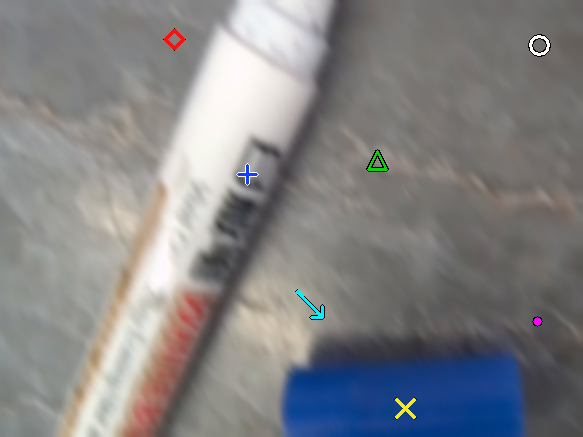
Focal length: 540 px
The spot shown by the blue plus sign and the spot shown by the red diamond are 0.023 m apart.
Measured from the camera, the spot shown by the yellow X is 0.072 m away.
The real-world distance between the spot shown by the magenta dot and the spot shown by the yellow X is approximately 0.024 m.
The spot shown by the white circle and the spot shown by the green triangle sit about 0.026 m from each other.
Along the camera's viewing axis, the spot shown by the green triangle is 0.079 m out.
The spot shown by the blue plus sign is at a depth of 0.074 m.
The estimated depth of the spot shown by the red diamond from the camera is 0.085 m.
